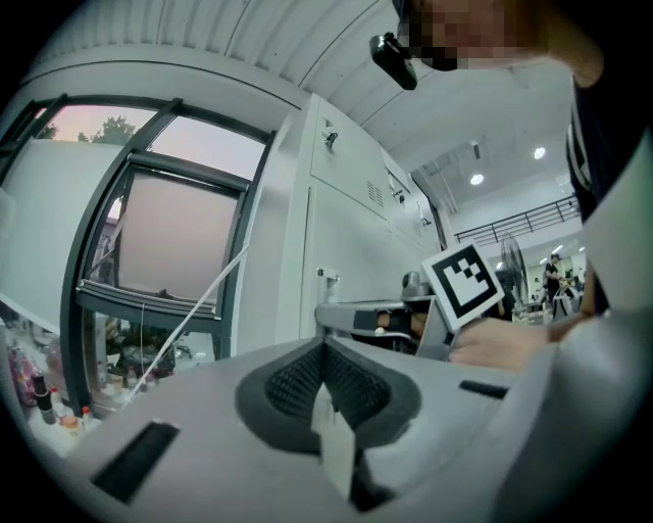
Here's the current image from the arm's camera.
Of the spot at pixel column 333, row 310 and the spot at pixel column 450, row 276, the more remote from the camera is the spot at pixel column 333, row 310.
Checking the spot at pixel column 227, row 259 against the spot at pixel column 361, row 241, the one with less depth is the spot at pixel column 361, row 241.
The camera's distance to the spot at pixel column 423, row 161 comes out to 1.35 m.
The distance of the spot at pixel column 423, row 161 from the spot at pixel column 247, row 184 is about 1.76 m.
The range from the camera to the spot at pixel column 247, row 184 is 0.86 m.
